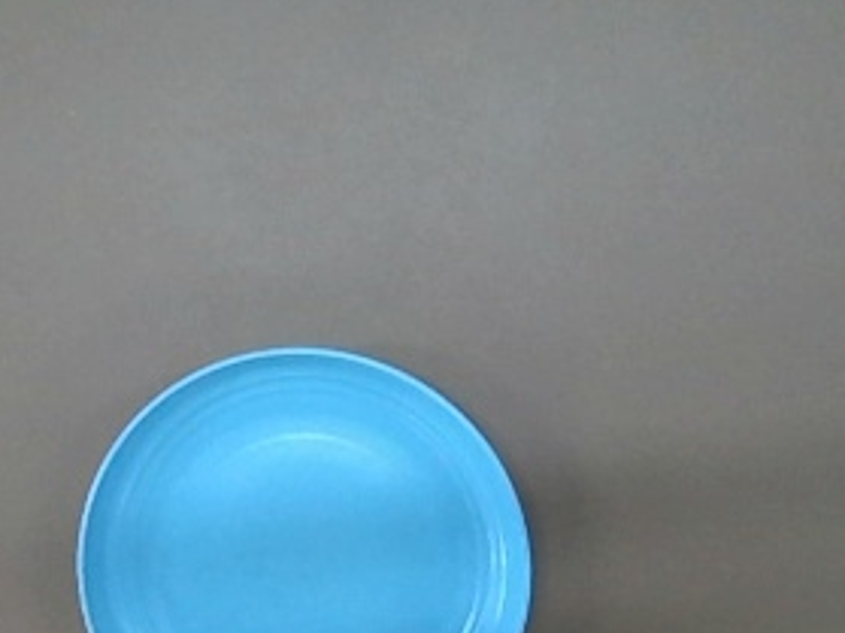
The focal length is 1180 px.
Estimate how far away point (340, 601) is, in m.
0.529
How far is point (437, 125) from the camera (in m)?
0.506
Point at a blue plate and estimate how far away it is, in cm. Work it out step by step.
Location: (304, 540)
Edge pixels: (80, 569), (528, 569)
Size in the image = 528 − 80 = 448 px
Real size ≈ 19.6 cm
Depth = focal length × real size / size in the image = 1180 × 19.6 / 448 = 51.6 cm
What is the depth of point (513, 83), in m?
0.501
